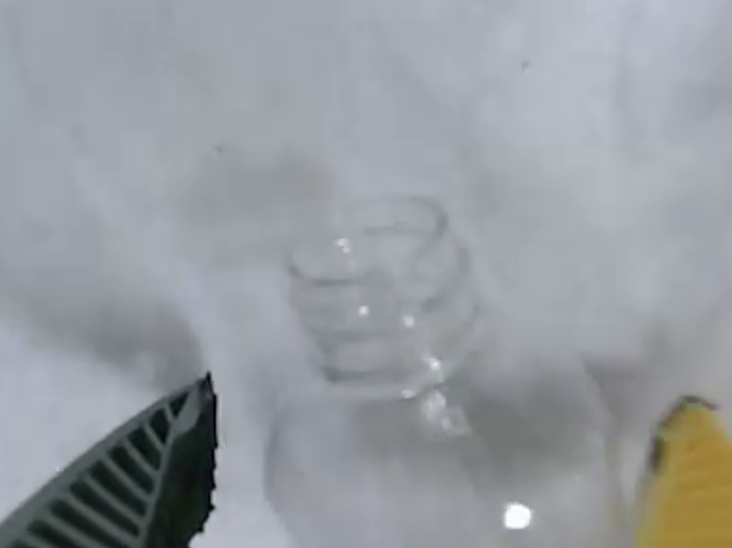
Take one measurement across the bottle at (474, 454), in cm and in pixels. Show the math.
Physical size ≈ 5.1 cm
Opposite edges: (267, 454), (612, 454)
Size in the image = 612 − 267 = 345 px
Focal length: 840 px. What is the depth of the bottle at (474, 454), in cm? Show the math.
Depth = focal length × physical size ÷ size in the image = 840 × 5.1 ÷ 345 = 12.4 cm
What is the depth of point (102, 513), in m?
0.10
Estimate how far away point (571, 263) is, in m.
0.12
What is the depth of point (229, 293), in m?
0.12
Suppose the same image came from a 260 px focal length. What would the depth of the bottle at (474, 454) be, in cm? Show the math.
Depth = focal length × physical size ÷ size in the image = 260 × 5.1 ÷ 345 = 3.8 cm
